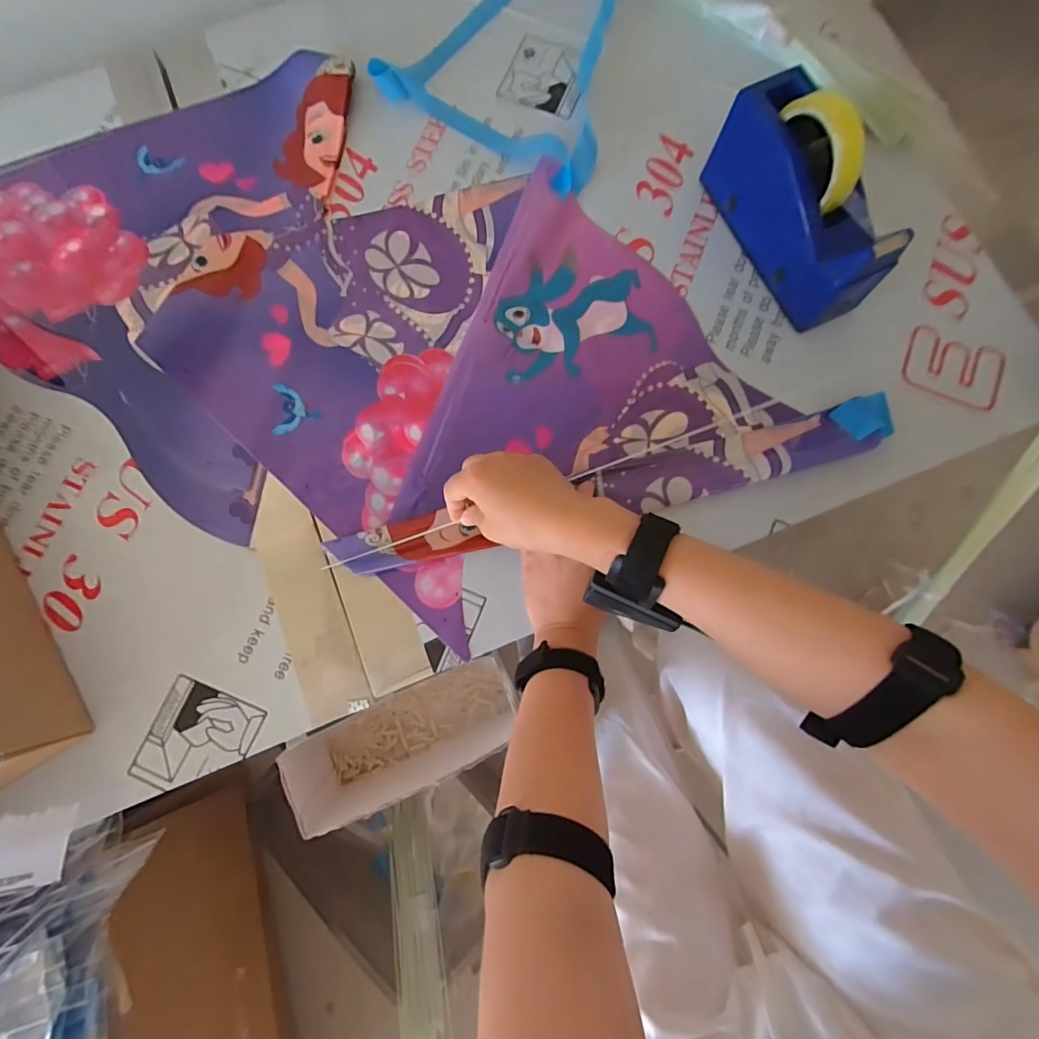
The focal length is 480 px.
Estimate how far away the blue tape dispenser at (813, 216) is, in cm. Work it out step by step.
Opposite edges: (740, 90), (868, 295)
Physical span ≈ 22.3 cm
Apparent span = √((868 − 740)² + (295 − 90)²) = 242 px
Depth = focal length × physical span ÷ apparent span = 480 × 22.3 ÷ 242 = 44.2 cm
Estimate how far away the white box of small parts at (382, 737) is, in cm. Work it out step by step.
Opposite edges: (285, 798), (514, 690)
Physical span ≈ 25.0 cm
Apparent span = √((514 − 285)² + (798 − 690)²) = 253 px
Depth = focal length × physical span ÷ apparent span = 480 × 25.0 ÷ 253 = 47.4 cm
